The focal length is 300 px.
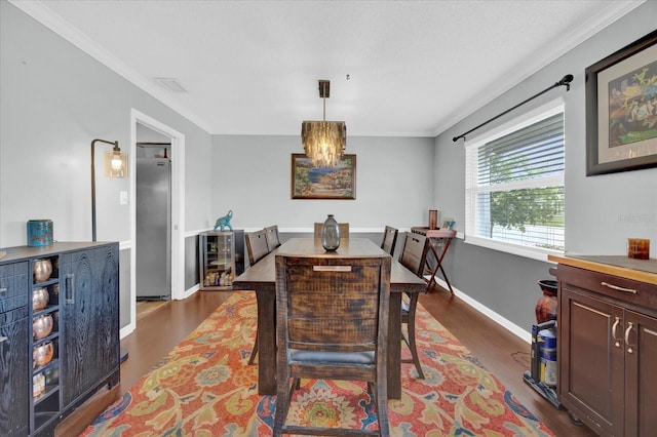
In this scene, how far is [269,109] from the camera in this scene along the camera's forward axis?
392cm

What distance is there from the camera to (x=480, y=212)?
12.3 feet

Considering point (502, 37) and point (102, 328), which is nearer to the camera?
point (102, 328)

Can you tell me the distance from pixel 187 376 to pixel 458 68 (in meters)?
3.40

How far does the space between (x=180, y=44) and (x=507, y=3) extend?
2.36m

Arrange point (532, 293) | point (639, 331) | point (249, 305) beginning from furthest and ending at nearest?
1. point (249, 305)
2. point (532, 293)
3. point (639, 331)

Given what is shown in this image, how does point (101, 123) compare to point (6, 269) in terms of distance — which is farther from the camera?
point (101, 123)

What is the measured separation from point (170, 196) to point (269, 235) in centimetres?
175

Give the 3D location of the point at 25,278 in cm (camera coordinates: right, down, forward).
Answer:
(-144, 29, 142)

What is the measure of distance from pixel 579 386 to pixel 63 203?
11.4 feet

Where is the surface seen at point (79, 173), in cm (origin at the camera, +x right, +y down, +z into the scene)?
(-192, -35, 231)

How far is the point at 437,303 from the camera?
385 centimetres

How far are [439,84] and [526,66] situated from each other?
0.76 meters

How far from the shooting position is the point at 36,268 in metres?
1.52

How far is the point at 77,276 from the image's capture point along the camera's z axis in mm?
1726

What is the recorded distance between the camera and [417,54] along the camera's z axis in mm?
2510

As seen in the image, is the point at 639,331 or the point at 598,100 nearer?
the point at 639,331

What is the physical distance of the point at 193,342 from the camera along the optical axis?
270 centimetres

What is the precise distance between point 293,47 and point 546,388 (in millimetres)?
3010

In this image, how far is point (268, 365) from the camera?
6.28 feet

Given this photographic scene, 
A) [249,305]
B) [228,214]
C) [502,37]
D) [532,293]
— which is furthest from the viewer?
[228,214]

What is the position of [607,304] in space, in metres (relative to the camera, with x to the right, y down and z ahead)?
(1.34, 0.41, 1.44)

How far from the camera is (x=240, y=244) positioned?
4.91 metres
